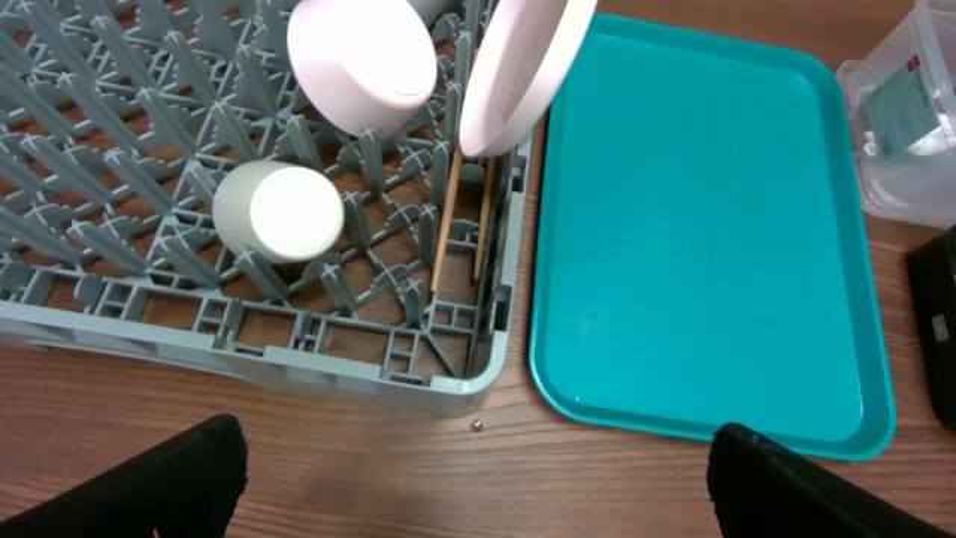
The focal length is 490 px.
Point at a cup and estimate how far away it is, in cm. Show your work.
Position in the image: (280, 212)
Edge pixels: (269, 261), (288, 163)
Size in the image = √((288 − 269)² + (261 − 163)²) = 100 px
Actual size ≈ 6.1 cm
Depth = focal length × actual size ÷ size in the image = 490 × 6.1 ÷ 100 = 29.9 cm
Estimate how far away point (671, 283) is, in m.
0.422
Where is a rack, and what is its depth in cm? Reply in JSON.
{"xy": [90, 135], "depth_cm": 41.0}
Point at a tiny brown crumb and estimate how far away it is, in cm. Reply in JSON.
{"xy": [477, 426], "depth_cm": 36.6}
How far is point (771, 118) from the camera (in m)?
0.497
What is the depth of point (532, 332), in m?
0.380
